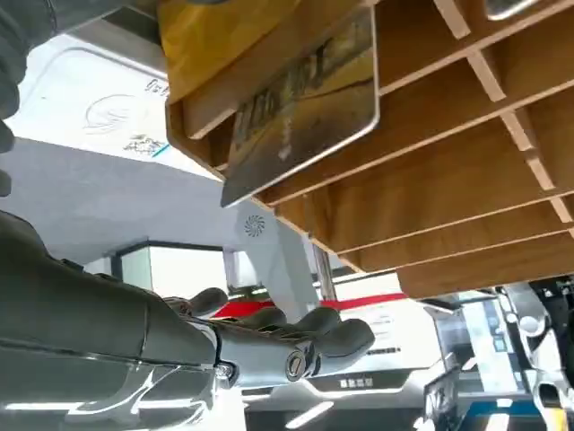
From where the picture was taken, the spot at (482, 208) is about 6.5 in away.
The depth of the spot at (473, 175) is 6.8 in.
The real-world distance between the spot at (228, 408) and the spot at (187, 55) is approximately 153.0 in.
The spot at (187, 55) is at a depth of 6.0 in.
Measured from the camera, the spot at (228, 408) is 139.3 in away.
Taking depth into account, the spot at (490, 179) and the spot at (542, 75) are 2.3 in apart.
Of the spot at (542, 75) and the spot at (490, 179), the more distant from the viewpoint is the spot at (490, 179).
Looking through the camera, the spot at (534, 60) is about 4.6 in away.
